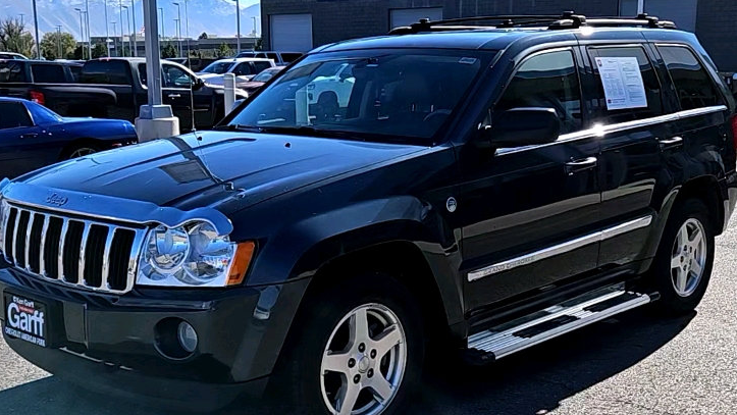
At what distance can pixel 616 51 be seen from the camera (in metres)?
5.49

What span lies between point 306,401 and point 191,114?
47.9ft

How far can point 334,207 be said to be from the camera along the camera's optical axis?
369cm

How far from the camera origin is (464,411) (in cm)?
436

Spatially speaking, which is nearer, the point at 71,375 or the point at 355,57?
the point at 71,375

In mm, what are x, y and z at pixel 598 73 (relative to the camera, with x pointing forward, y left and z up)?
(5265, -1325, 767)

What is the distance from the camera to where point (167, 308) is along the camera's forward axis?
3.45 metres

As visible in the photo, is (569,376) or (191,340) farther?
(569,376)

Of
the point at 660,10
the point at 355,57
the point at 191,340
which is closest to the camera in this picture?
the point at 191,340

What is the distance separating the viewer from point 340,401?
3.85 m

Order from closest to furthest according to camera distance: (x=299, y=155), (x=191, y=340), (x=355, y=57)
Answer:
(x=191, y=340), (x=299, y=155), (x=355, y=57)

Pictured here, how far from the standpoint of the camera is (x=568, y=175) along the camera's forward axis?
4794 millimetres

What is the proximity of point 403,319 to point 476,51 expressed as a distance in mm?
1612

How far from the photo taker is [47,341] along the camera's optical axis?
3758mm

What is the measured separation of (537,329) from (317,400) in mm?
1416

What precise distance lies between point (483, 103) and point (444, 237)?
0.78 metres

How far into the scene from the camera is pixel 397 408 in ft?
13.2

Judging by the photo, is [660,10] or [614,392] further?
[660,10]

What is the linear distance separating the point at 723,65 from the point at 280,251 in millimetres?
32909

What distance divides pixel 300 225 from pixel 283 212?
83 millimetres

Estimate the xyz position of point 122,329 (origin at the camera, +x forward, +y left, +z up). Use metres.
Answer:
(3.53, 0.93, -0.46)

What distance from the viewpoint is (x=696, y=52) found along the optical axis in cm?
630

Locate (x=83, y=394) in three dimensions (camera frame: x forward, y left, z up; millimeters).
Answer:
(4609, 1412, -925)
